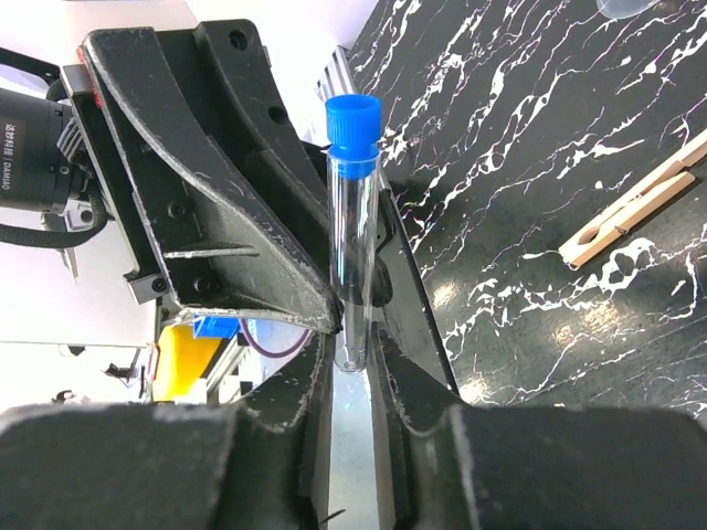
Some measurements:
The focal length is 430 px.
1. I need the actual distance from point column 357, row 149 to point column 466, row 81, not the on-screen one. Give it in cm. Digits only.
40.7
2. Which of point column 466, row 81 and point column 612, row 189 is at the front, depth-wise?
point column 612, row 189
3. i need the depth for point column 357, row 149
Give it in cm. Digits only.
9.6
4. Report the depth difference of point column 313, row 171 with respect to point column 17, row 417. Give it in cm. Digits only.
11.6
